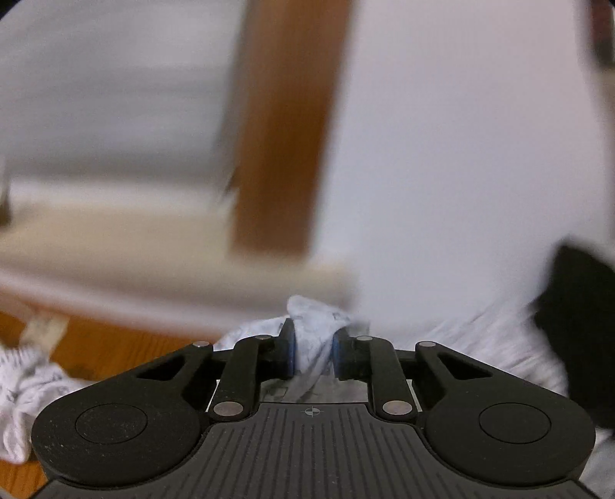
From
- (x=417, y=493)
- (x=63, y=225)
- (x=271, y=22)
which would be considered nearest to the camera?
(x=417, y=493)

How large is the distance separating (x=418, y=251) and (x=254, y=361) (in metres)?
0.26

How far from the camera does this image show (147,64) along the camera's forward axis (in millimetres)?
244

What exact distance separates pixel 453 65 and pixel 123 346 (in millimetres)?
460

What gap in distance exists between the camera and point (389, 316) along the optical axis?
33.6 cm

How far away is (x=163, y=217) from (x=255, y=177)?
155 millimetres

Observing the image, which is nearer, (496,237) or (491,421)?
(491,421)

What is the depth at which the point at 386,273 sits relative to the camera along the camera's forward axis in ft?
1.00

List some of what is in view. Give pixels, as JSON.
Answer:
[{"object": "garment", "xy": [311, 330]}]

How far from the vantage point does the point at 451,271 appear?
1.025 ft

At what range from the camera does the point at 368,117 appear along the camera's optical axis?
228mm

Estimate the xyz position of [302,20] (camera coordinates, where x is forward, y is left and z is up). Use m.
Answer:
(0.177, 0.007, 0.190)

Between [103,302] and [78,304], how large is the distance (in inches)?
1.94

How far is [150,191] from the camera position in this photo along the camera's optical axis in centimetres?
33.8

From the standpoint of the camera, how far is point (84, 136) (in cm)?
26.9

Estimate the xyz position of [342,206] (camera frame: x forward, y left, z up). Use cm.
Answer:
(26.4, -2.9, 4.5)

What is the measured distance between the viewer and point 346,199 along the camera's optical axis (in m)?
0.26

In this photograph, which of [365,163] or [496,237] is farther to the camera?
[496,237]
